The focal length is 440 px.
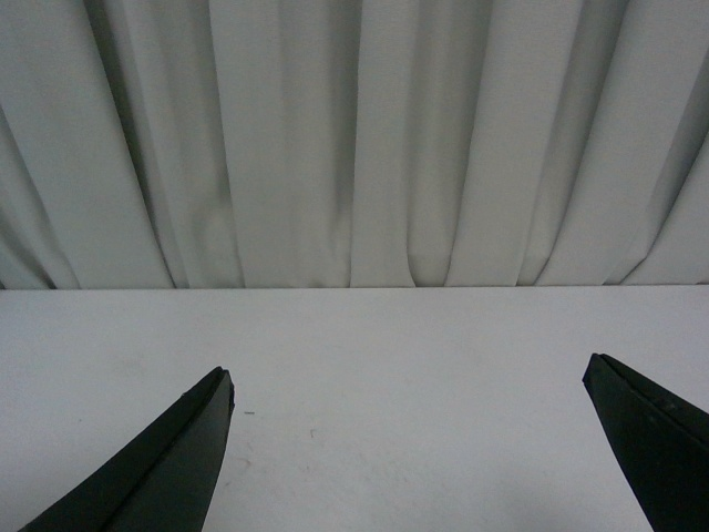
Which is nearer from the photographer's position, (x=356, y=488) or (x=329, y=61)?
(x=356, y=488)

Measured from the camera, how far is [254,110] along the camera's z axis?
0.441 meters

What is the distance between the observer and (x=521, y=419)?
0.416 meters

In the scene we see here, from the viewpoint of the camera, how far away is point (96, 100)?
444 mm

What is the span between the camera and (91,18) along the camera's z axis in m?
0.423

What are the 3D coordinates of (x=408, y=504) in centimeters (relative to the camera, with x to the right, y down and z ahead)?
(4.2, 18.4, 34.5)

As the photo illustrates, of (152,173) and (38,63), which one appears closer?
(38,63)

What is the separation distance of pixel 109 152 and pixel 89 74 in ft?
0.261

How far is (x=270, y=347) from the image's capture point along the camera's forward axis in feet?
1.659

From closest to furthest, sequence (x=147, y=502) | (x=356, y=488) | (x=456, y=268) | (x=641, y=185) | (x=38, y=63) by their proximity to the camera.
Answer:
(x=147, y=502) → (x=356, y=488) → (x=38, y=63) → (x=641, y=185) → (x=456, y=268)

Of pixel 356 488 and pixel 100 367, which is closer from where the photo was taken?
pixel 356 488

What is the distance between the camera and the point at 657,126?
0.446 m

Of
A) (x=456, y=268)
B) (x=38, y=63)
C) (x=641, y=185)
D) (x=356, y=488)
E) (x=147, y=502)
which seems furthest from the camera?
(x=456, y=268)

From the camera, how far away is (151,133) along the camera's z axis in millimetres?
461

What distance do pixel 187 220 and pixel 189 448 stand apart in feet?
1.610

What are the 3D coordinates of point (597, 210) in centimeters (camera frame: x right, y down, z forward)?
(28.2, -7.1, 51.0)

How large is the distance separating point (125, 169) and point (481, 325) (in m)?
0.452

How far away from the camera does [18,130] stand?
0.462 meters

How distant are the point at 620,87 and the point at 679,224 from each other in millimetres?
204

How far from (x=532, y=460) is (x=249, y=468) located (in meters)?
0.242

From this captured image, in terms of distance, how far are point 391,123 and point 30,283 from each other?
0.535 m

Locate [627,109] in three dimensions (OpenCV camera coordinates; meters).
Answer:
(0.272, -0.162, 0.437)

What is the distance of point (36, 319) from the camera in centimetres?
54.8
